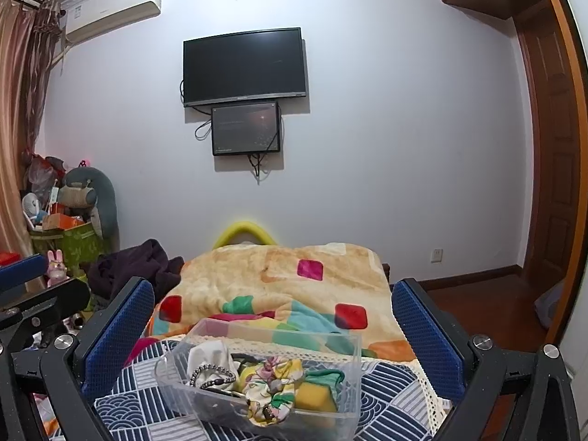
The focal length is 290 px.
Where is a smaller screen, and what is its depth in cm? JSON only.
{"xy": [246, 129], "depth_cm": 157.0}
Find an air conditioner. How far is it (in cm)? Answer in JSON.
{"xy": [113, 6], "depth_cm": 143.4}
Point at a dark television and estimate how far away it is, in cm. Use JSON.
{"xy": [245, 66], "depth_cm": 151.7}
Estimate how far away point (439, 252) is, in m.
1.670
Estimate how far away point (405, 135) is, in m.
1.568
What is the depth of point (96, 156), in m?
1.741
